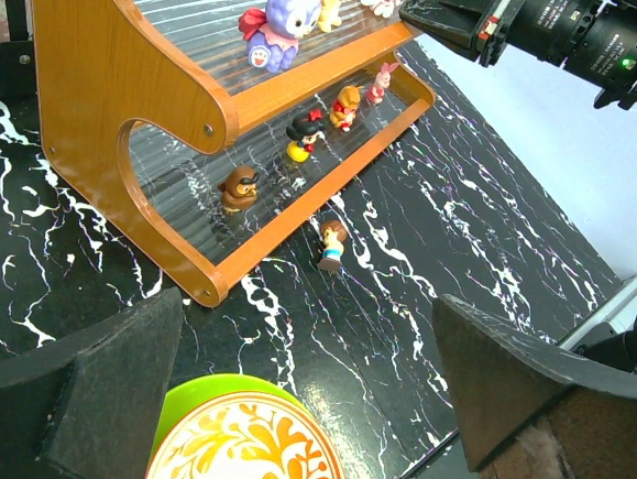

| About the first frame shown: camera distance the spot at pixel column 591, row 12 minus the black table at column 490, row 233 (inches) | -8.7 |
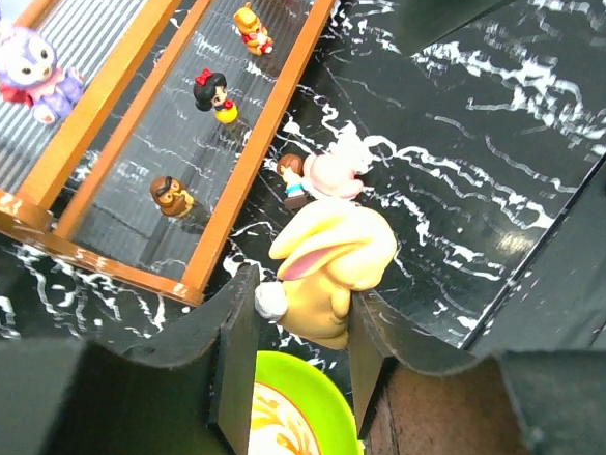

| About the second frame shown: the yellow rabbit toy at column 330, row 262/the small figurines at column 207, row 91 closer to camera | yellow rabbit toy |
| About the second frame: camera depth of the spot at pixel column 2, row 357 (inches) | 1.3 |
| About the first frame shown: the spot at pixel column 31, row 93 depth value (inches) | 14.9 |
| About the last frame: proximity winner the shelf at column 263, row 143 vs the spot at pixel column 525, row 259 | spot at pixel column 525, row 259 |
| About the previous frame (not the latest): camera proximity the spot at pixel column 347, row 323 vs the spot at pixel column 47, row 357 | spot at pixel column 47, row 357 |
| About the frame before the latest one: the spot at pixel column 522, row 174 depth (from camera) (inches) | 27.9 |
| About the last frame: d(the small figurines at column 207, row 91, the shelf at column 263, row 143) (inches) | 2.8 |
